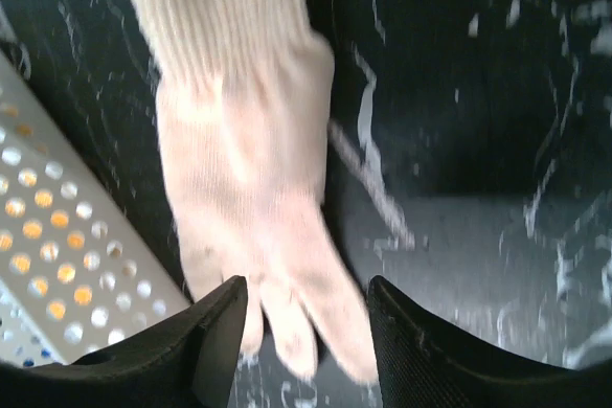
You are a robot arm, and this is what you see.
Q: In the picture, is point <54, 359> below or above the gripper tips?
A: In the picture, point <54, 359> is below the gripper tips.
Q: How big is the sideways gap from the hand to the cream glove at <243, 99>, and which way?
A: Estimate: 2.8 centimetres to the left.
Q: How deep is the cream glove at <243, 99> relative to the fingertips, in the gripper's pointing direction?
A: 7.2 centimetres along the approach axis.
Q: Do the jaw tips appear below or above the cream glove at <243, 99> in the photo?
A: In the photo, the jaw tips are below the cream glove at <243, 99>.
